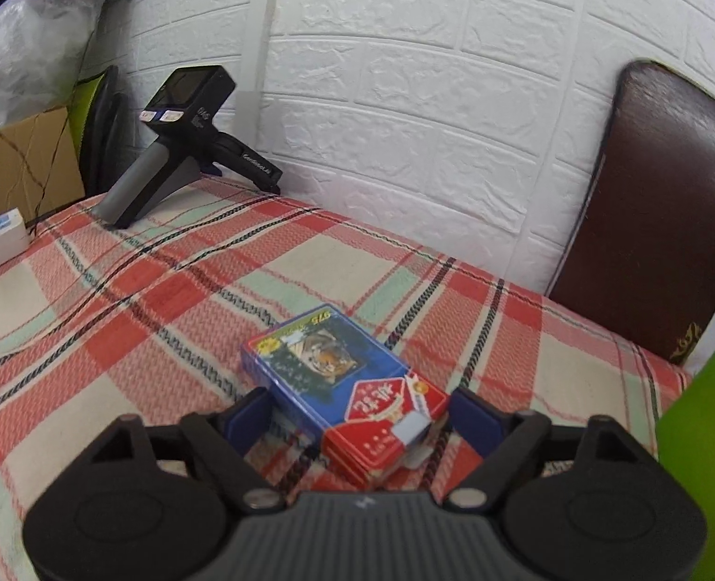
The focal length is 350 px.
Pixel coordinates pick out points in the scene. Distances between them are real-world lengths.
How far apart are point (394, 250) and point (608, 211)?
0.586 ft

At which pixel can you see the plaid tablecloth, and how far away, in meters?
(168,296), 0.158 meters

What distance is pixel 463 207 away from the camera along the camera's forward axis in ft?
0.966

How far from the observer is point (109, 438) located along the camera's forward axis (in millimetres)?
64

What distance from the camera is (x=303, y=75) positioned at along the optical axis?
11.93 inches

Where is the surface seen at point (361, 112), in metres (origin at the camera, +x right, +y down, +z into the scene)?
(0.003, -0.168, 0.298)

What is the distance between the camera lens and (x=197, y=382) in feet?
0.392

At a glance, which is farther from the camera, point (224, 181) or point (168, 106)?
point (224, 181)

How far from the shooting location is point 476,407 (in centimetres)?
10.1

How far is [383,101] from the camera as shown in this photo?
28.4 cm

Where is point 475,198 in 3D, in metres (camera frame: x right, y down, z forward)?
(0.103, -0.082, 0.286)

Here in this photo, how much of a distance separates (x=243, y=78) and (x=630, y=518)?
44.2cm

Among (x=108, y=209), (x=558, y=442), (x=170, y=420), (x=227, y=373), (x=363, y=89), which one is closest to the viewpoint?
(x=558, y=442)

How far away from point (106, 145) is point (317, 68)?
0.385 meters

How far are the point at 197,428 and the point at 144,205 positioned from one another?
239 mm

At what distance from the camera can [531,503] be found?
0.047 m

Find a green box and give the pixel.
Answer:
(693, 436)

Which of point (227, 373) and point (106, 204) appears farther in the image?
point (106, 204)

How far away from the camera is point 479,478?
6.0cm
